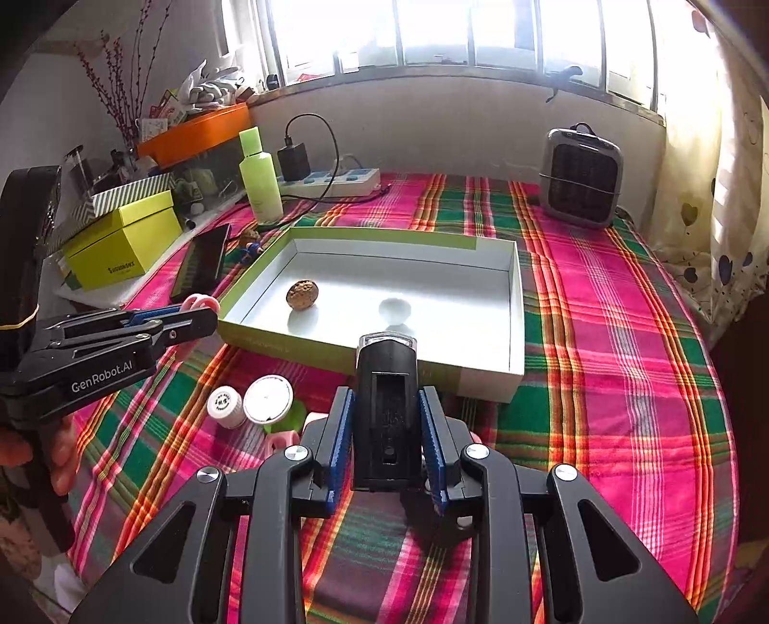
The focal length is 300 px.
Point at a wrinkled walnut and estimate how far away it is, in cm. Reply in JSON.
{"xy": [303, 293], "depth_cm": 24.7}
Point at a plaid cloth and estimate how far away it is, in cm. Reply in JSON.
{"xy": [618, 395], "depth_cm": 16.4}
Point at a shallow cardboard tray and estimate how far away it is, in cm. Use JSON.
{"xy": [460, 284], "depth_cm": 26.3}
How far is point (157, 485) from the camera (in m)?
0.150
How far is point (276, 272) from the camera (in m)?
0.302
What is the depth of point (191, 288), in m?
0.306
